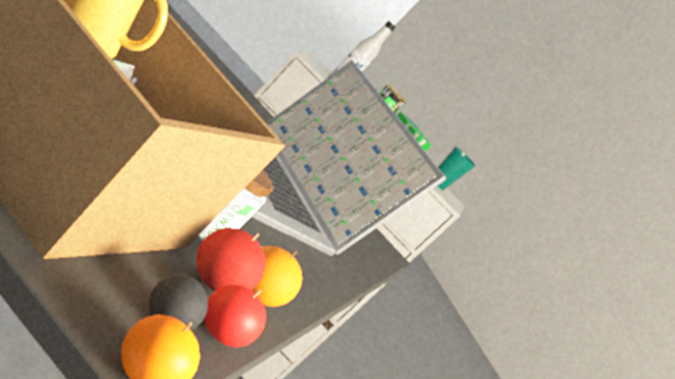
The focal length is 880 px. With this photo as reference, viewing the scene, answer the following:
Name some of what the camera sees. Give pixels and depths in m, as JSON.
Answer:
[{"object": "ball", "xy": [180, 300], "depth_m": 0.809}, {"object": "laptop", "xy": [342, 164], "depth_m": 1.465}]

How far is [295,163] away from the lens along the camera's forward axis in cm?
151.2

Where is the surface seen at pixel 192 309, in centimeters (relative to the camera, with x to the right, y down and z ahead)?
(-13.6, 11.3, 81.4)

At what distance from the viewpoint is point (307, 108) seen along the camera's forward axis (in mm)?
1567

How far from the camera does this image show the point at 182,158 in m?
0.811

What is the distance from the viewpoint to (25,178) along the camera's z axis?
77.9cm

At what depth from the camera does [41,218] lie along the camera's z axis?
0.771 metres

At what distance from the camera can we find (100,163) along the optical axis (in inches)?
29.53

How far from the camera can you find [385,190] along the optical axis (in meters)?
1.400

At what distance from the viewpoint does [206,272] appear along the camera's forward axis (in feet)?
3.128

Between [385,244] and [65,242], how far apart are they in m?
0.963

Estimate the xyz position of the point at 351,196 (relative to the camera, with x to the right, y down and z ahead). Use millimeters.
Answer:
(21, 11, 1423)
